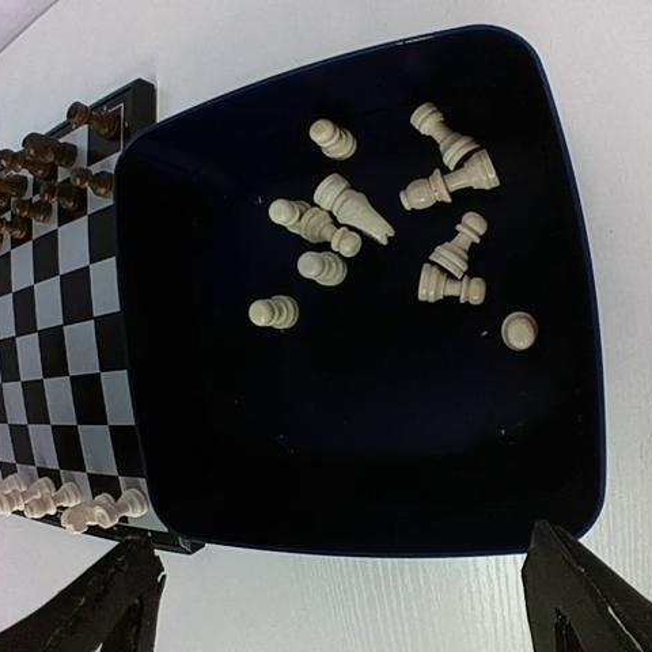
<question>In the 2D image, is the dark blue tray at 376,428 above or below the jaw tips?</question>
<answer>Above.</answer>
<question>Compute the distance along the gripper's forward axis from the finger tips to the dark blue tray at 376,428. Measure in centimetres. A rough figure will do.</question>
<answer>About 11 cm.</answer>
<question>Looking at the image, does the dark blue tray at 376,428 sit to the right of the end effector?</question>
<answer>Yes.</answer>
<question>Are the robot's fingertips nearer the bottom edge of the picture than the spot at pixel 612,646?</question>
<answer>No.</answer>
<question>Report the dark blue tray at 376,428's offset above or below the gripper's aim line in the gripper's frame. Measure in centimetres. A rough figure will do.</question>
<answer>Down 5 cm.</answer>
